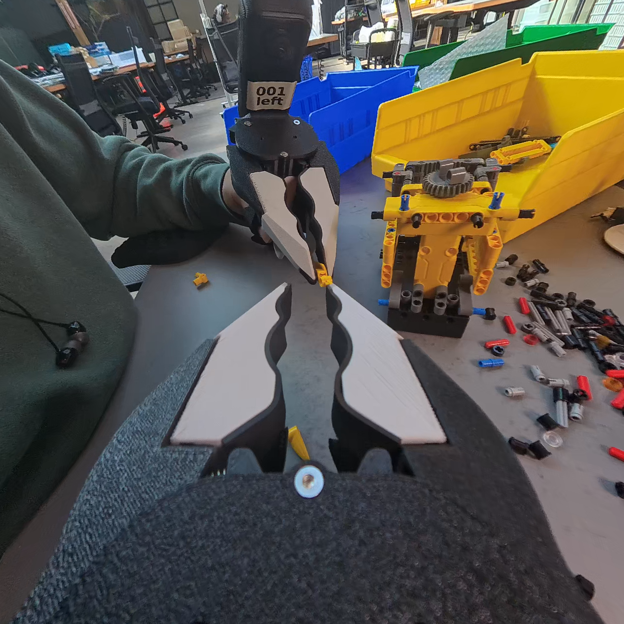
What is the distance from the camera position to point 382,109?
0.322 metres

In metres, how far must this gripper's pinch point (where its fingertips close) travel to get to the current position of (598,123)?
0.246

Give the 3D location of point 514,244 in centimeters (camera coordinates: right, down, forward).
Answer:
(20.7, -6.9, 26.7)

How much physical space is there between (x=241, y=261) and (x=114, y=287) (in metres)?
0.133

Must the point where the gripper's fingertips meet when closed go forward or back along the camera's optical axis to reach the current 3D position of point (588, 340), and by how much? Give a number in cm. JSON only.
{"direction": "forward", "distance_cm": 3.2}

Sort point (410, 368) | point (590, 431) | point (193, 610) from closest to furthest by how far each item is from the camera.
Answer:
point (193, 610)
point (410, 368)
point (590, 431)

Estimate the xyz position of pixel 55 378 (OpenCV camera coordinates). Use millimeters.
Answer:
(-183, 48, 187)

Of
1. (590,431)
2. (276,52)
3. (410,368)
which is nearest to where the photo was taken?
(410,368)

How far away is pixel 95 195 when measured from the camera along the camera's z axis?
31.2cm

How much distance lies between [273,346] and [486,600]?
0.077 metres

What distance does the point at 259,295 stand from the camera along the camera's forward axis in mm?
275

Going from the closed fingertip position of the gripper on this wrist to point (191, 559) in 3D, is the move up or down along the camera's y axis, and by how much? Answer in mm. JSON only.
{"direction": "down", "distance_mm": 54}

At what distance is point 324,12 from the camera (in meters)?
4.562

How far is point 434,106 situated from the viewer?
35.1 centimetres

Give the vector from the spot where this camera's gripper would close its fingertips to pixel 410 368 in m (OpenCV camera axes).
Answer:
(0.031, 0.032, -0.070)

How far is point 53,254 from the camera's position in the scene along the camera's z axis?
0.225 m

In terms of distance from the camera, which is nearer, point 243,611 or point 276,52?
point 243,611

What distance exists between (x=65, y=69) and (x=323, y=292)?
3570 mm

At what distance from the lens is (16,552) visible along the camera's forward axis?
0.155 meters

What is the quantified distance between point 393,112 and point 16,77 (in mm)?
405

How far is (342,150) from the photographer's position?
42.1 cm

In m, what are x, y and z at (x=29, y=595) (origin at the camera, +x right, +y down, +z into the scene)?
(-0.151, 0.152, 0.140)

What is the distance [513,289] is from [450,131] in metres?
0.291

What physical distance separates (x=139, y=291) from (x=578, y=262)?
455 millimetres

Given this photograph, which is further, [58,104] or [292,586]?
[58,104]

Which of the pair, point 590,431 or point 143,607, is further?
point 590,431

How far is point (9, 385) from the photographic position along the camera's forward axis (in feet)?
0.545
